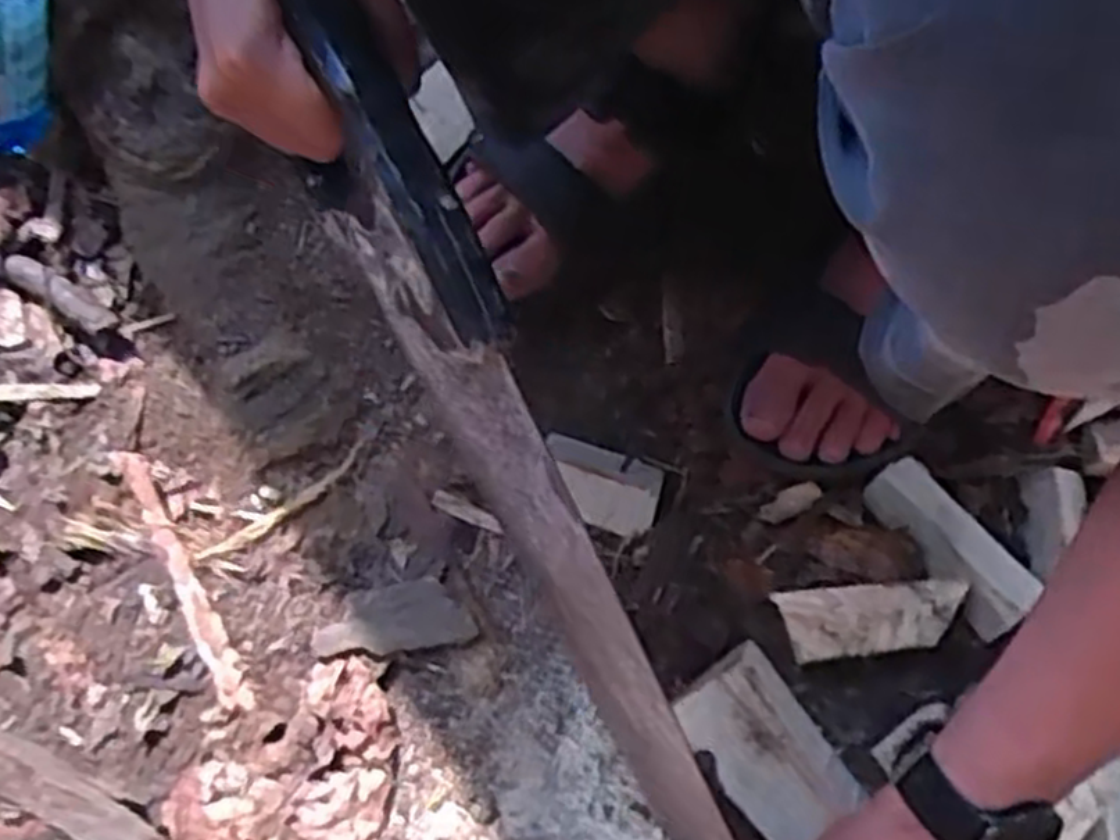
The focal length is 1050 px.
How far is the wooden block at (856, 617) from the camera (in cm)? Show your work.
Opposite edges: (778, 612), (968, 589)
Actual span ≈ 9.9 cm
Span in the image = √((968 - 778)² + (612 - 589)²) = 191 px
Depth = focal length · actual span / span in the image = 1050 · 9.9 / 191 = 54.4 cm
